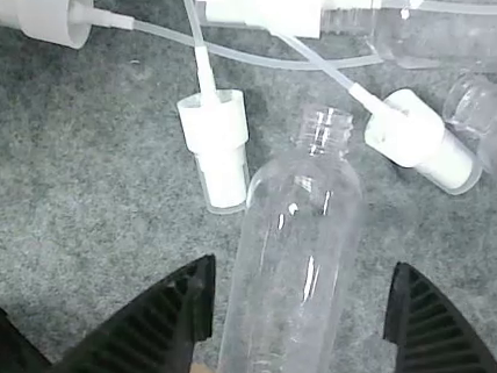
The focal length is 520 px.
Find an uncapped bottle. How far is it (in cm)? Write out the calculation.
Location: (294, 249)
Edge pixels: (237, 253), (352, 274)
Span in the image = √((352 - 237)² + (274 - 253)²) = 117 px
Real span ≈ 4.7 cm
Distance = focal length · real span / span in the image = 520 · 4.7 / 117 = 20.9 cm
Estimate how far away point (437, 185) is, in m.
0.205
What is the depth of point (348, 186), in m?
0.203
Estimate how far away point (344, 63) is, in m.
0.193
